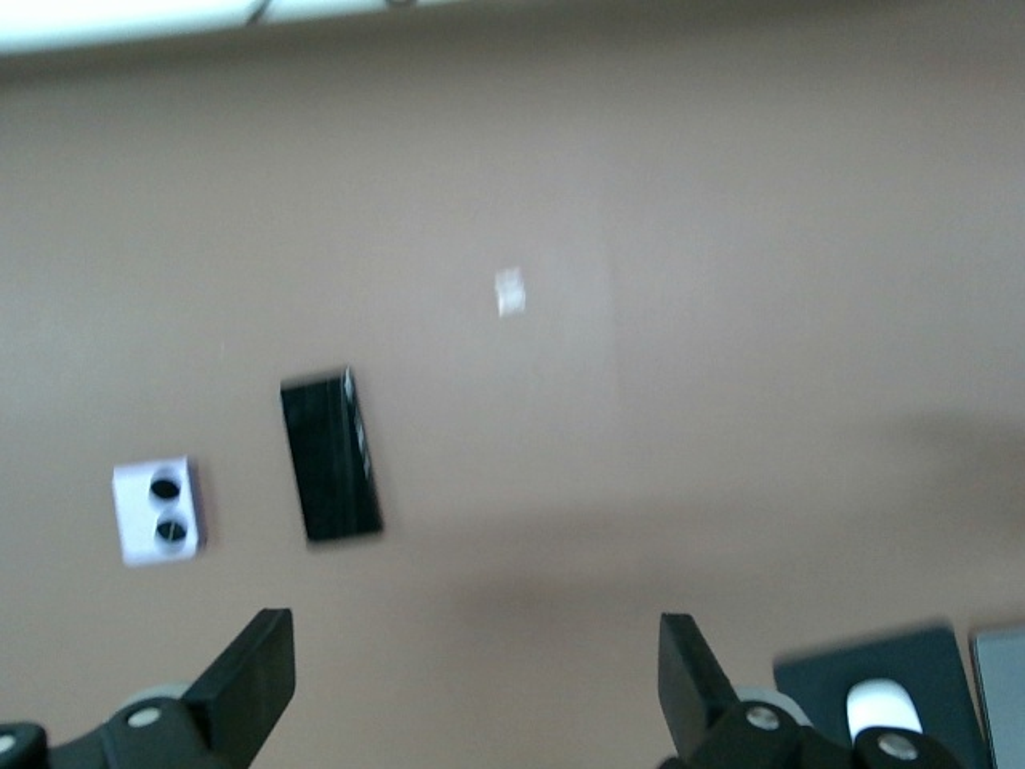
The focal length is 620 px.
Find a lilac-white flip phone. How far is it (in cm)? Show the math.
Location: (159, 511)
Edge pixels: (150, 462), (165, 561)
Apparent span = sqrt((165 - 150)^2 + (561 - 462)^2) = 100 px
Real span: about 9.8 cm
Depth = focal length * real span / apparent span = 620 * 9.8 / 100 = 60.8 cm
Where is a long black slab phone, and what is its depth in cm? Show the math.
Location: (332, 455)
Edge pixels: (315, 376), (346, 537)
Apparent span = sqrt((346 - 315)^2 + (537 - 376)^2) = 164 px
Real span: about 15.2 cm
Depth = focal length * real span / apparent span = 620 * 15.2 / 164 = 57.5 cm
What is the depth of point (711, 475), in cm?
55.9
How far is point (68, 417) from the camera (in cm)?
59.9
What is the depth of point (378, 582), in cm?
58.1
